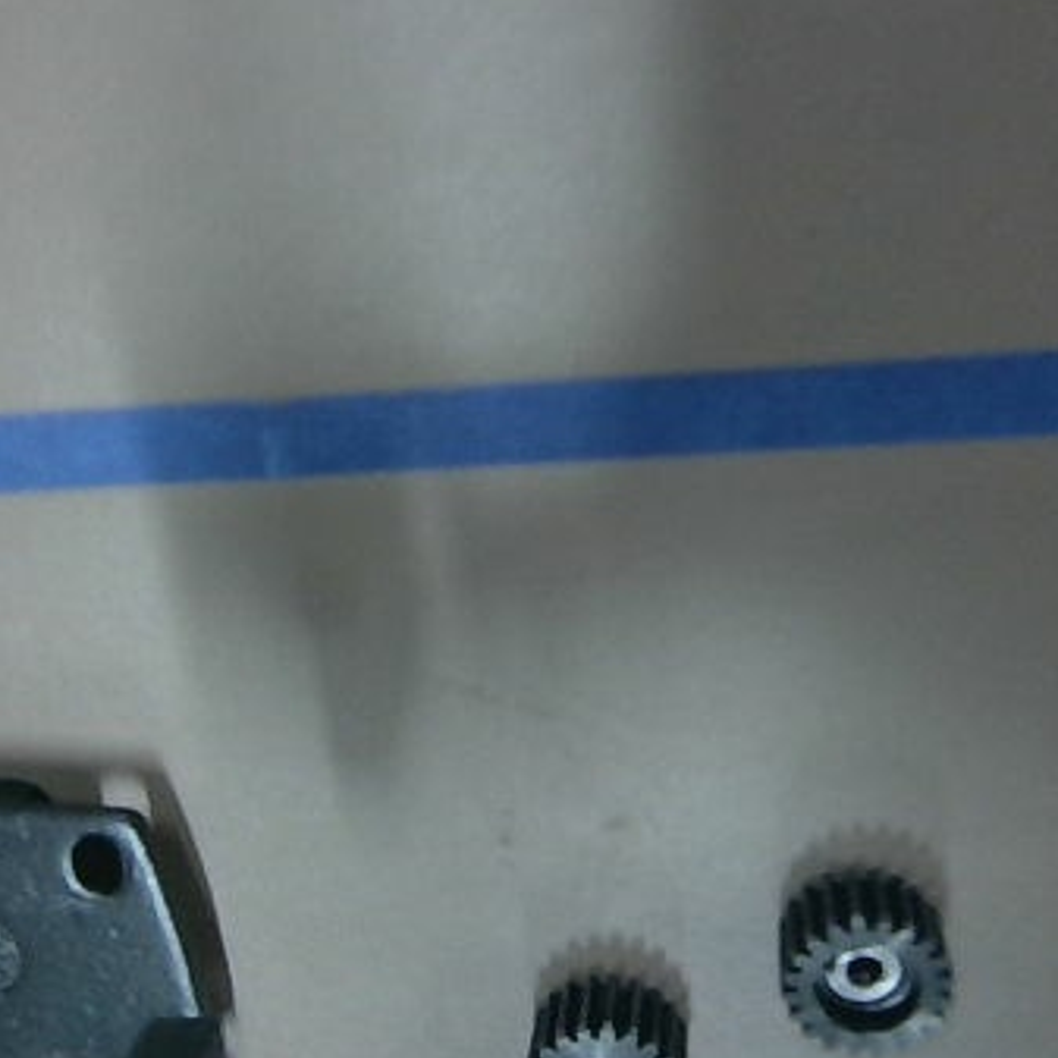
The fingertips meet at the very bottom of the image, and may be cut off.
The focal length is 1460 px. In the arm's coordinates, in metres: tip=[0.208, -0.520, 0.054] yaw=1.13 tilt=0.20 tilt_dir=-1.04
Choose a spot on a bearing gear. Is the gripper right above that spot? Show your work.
Bearing gear: at (864, 968)
Going straight down, the gripper lands at: (675, 838)
Offset right in the image ≈ 0.026 m
Offset up in the image ≈ -0.018 m
Image right, in the arm's axes = (cos(yaw), sin(yaw)) = (cos(1.13), sin(1.13)) = (0.427, 0.904)
Image up, in the arm's axes = (-sin(yaw), cos(yaw)) = (-0.904, 0.427)
Move = offset right × image right + offset up × image up = 0.026 × (0.427, 0.904) + (-0.018) × (-0.904, 0.427) = (0.027, 0.016) m
Target = tip + move = (0.208, -0.520) + (0.027, 0.016) = (0.235, -0.504) m
Length of the move = √(0.027² + 0.016²) = 0.031 m
Lined up (within 0.02 m)? 0.031 ≥ 0.02, so no
